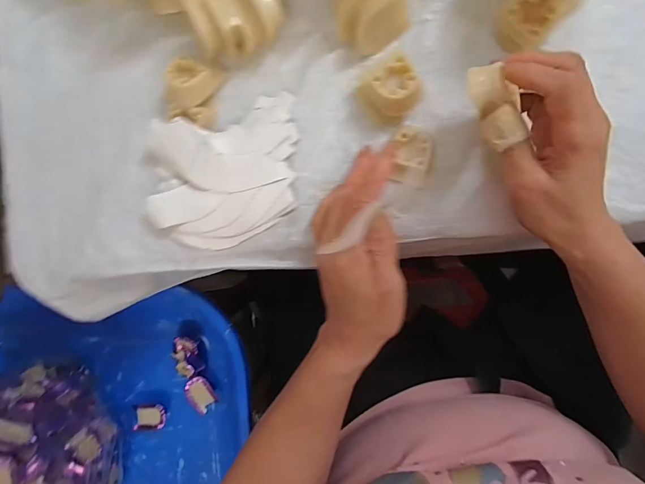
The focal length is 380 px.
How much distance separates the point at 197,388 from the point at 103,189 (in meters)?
0.364

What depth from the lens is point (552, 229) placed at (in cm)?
24.4

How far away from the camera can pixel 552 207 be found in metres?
0.234

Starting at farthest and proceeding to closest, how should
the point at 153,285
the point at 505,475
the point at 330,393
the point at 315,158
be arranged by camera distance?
the point at 153,285 > the point at 315,158 > the point at 330,393 > the point at 505,475

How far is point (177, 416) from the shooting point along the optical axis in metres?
0.602

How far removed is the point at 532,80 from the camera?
217 millimetres

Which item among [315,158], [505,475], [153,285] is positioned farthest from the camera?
[153,285]

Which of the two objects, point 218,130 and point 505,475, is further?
point 218,130

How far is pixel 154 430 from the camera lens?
59.4cm

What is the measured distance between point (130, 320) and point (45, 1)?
17.33 inches

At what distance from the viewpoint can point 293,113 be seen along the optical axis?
317 mm

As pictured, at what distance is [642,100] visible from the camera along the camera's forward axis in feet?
0.943

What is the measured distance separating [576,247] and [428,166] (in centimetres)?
11.6

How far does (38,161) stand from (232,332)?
9.55 inches

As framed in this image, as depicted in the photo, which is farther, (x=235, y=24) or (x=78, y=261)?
(x=78, y=261)

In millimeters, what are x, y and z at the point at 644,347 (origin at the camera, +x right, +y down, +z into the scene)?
(218, 71, 257)

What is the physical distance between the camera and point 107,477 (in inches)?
21.49

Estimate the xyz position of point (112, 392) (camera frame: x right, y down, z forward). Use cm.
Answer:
(-33.4, 23.9, 60.4)

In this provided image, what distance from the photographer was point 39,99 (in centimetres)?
34.1

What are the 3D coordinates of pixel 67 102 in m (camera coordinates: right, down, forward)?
(-0.230, -0.126, 0.343)

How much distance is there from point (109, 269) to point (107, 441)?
352mm

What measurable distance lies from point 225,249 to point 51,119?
0.198 m

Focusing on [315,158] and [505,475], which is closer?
[505,475]
